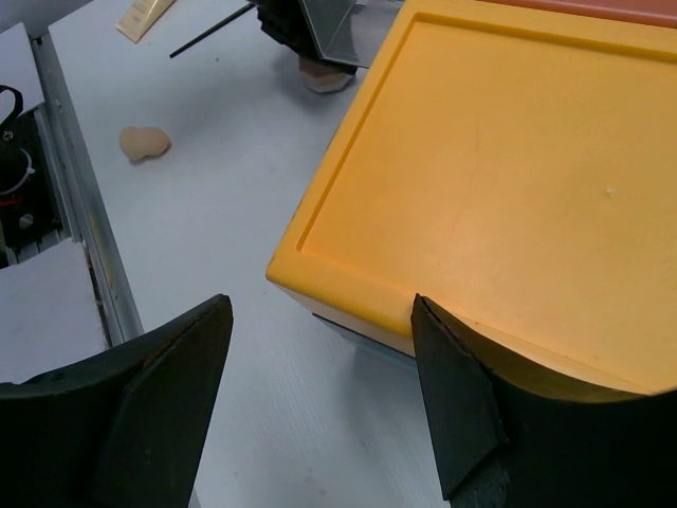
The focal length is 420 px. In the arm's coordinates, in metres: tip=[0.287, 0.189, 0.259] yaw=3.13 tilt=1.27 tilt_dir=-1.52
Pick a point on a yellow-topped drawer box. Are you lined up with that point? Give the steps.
Yellow-topped drawer box: at (497, 159)
Going straight down, the gripper lands at: (332, 319)
Offset right in the image ≈ 0.070 m
Offset up in the image ≈ 0.062 m
Image right, in the arm's axes = (cos(yaw), sin(yaw)) = (cos(3.13), sin(3.13)) = (-1.000, 0.012)
Image up, in the arm's axes = (-sin(yaw), cos(yaw)) = (-0.012, -1.000)
Move = offset right × image right + offset up × image up = 0.070 × (-1.000, 0.012) + 0.062 × (-0.012, -1.000) = (-0.071, -0.061) m
New position = tip + move = (0.287, 0.189) + (-0.071, -0.061) = (0.216, 0.128) m
Length of the move = √((-0.071)² + (-0.061)²) = 0.094 m
Lined up (within 0.02 m)? 0.094 ≥ 0.02, so no
